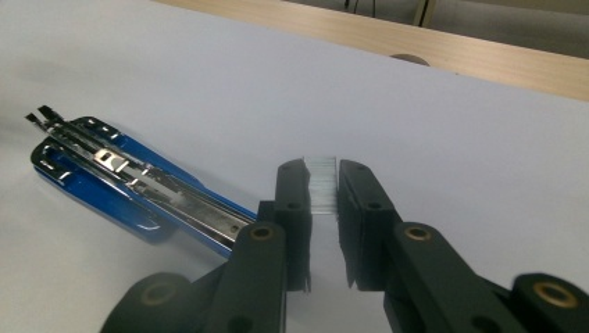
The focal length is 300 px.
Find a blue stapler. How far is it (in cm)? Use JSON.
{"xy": [95, 163], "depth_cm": 19.5}
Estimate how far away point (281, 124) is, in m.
0.244
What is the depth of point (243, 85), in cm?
27.6
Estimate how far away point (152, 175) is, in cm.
18.1
